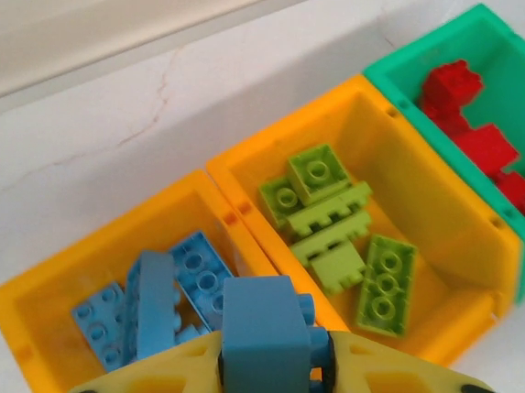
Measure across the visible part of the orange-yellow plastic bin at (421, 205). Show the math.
True size ≈ 18.0 cm
Edges: (279, 122), (472, 341)
Apparent size = √((472 - 279)² + (341 - 122)²) = 292 px
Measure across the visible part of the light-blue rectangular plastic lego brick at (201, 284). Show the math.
True size ≈ 3.1 cm
Edges: (186, 295), (227, 267)
Apparent size = √((227 - 186)² + (295 - 267)²) = 50 px
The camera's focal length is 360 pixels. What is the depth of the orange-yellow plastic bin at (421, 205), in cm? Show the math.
Depth = focal length × true size / apparent size = 360 × 18.0 / 292 = 22.2 cm
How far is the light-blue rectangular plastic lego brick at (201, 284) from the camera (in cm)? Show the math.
Depth = focal length × true size / apparent size = 360 × 3.1 / 50 = 22.3 cm
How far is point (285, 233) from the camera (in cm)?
24.7
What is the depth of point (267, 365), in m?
0.076
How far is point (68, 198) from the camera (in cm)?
26.4
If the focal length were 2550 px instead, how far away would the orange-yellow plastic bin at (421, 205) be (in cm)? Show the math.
Depth = focal length × true size / apparent size = 2550 × 18.0 / 292 = 157.2 cm
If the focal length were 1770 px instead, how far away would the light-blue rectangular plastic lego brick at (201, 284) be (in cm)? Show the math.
Depth = focal length × true size / apparent size = 1770 × 3.1 / 50 = 109.7 cm
